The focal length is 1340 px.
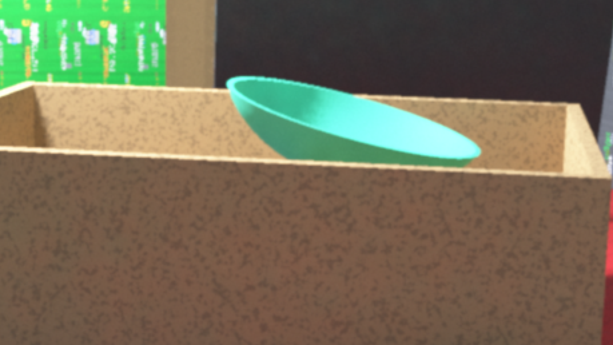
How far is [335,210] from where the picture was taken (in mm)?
658

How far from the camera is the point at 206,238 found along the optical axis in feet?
2.196

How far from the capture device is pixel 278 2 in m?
0.981

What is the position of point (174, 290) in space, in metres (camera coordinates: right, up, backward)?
(-0.067, -0.060, -0.677)

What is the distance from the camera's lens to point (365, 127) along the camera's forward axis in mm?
863

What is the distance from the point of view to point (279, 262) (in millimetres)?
667

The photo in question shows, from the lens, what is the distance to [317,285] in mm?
666

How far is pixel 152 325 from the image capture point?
682 mm

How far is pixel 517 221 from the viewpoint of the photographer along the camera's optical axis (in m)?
0.646

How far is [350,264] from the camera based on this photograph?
0.662m

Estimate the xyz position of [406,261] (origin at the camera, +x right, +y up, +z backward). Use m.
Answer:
(0.049, -0.044, -0.658)

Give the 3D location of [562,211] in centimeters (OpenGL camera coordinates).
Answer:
(12.3, -1.9, -64.3)
